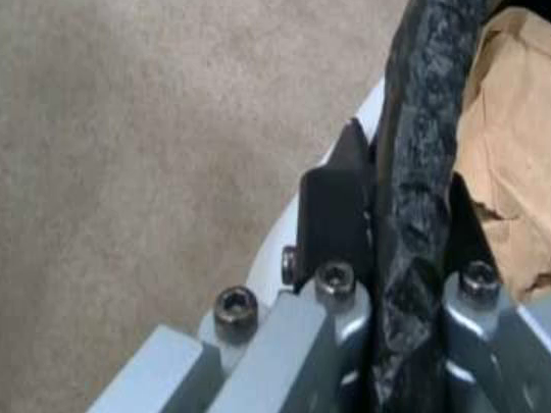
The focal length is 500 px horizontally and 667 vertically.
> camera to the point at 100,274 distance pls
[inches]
22.5
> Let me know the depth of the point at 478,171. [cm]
16.8
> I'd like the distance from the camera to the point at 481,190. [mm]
167
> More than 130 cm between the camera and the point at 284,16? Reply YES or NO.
NO
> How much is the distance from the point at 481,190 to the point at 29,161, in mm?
560
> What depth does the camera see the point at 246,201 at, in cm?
69.9
